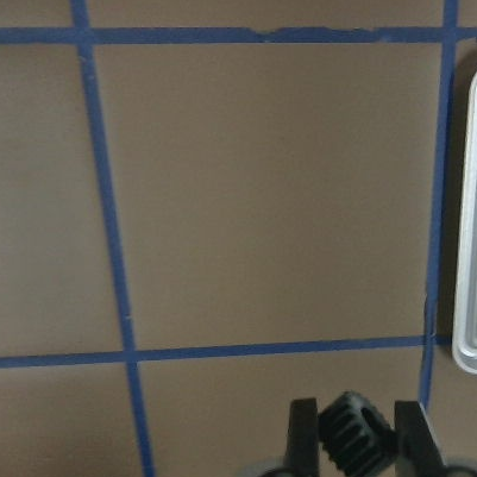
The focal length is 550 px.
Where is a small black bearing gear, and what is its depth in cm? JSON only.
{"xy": [355, 437], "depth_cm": 14.6}
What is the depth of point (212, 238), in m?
0.41
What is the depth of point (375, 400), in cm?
47.8
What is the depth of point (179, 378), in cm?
45.2
